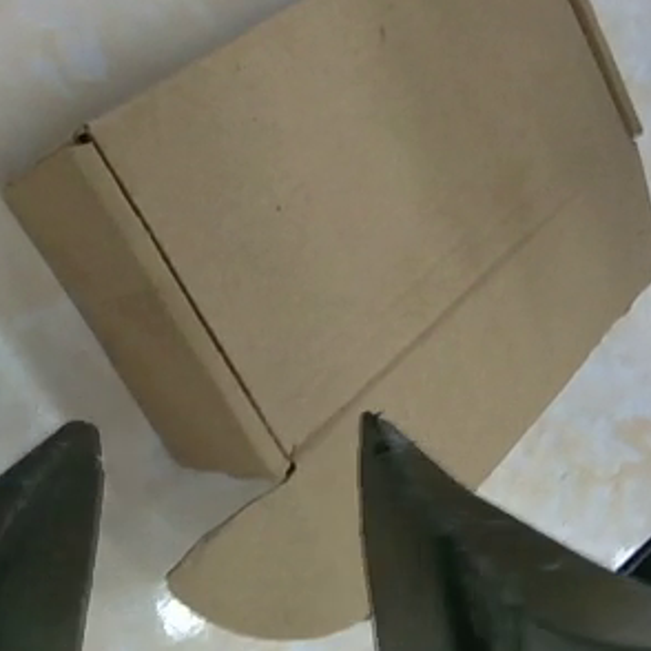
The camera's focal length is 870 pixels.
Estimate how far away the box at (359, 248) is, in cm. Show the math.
Real size ≈ 13.7 cm
Edge pixels: (241, 39), (487, 472)
Size in pixels = √((487 − 241)² + (472 − 39)²) = 498 px
Depth = focal length × real size ÷ size in pixels = 870 × 13.7 ÷ 498 = 23.9 cm
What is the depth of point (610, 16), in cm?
36.9
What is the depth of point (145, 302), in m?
0.20
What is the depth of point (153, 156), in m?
0.19
